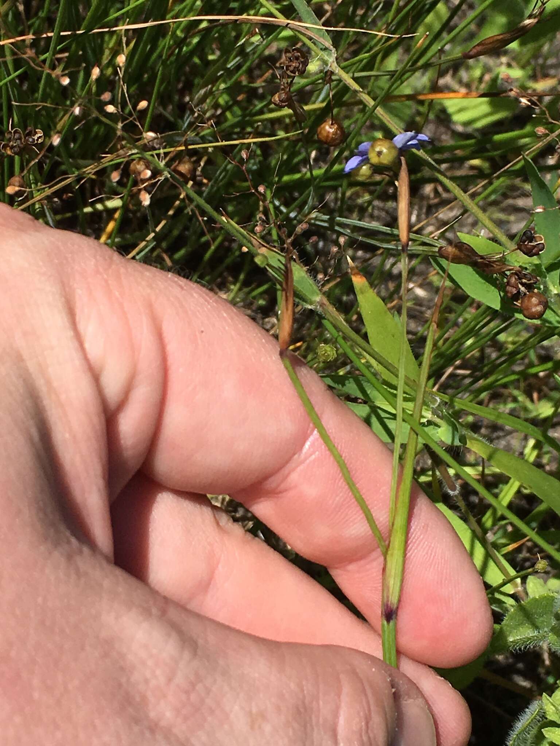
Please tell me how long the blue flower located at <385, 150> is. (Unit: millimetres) 12 mm
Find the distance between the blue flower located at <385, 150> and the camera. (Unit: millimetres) 148 mm
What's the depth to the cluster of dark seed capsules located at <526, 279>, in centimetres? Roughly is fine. 15 cm
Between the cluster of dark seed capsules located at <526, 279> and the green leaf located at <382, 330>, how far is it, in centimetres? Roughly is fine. 2 cm
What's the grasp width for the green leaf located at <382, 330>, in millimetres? 5 mm
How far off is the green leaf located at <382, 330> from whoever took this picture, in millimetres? 155 mm
